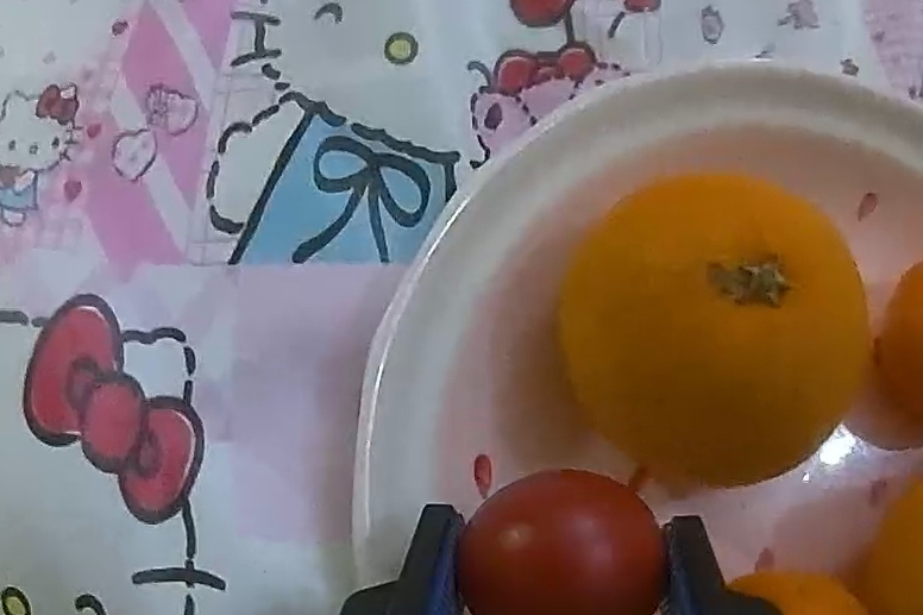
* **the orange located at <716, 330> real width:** 59 mm
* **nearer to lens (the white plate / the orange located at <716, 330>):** The orange
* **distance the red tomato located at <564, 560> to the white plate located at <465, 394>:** 52 mm
